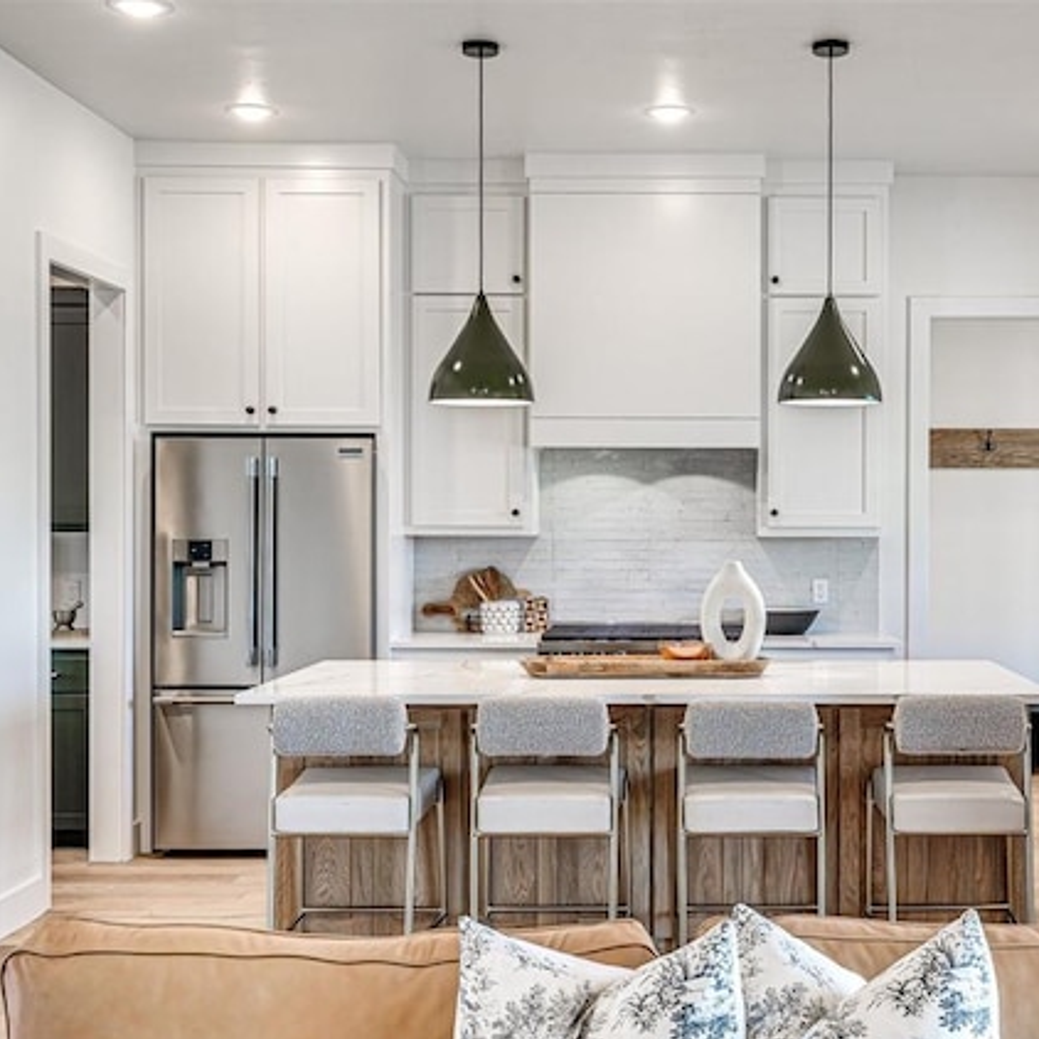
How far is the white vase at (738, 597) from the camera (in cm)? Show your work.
Edge pixels: (733, 561), (733, 661)
Physical size ~ 32.2 cm
Size in the image = 661 - 561 = 100 px
Focal length ~ 1530 px
Depth = focal length * physical size / size in the image = 1530 * 32.2 / 100 = 492.7 cm
